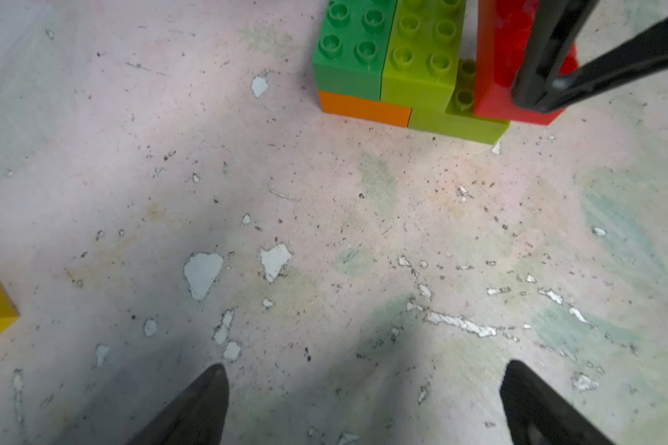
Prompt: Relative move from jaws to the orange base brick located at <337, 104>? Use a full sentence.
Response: The three-part move needed to put the fingertips on the orange base brick located at <337, 104> is 0.6 in left, 2.2 in up and 3.8 in forward.

